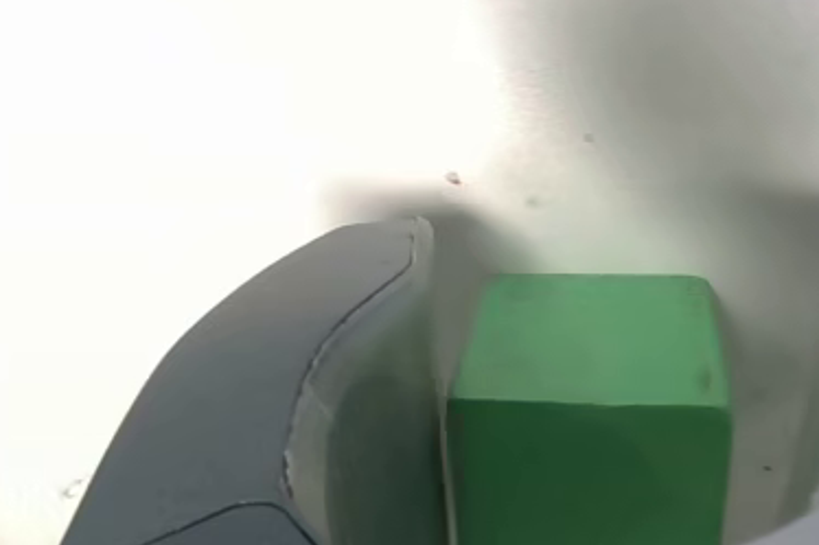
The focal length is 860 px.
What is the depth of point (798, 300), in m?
0.148
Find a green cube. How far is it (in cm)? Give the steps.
Location: (587, 416)
Edge pixels: (450, 421), (730, 421)
Size in pixels = 730 - 450 = 280 px
True size ~ 3.9 cm
Distance from the camera = focal length * true size / size in pixels = 860 * 3.9 / 280 = 12.0 cm
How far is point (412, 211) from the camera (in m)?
0.154
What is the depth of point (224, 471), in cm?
7.8
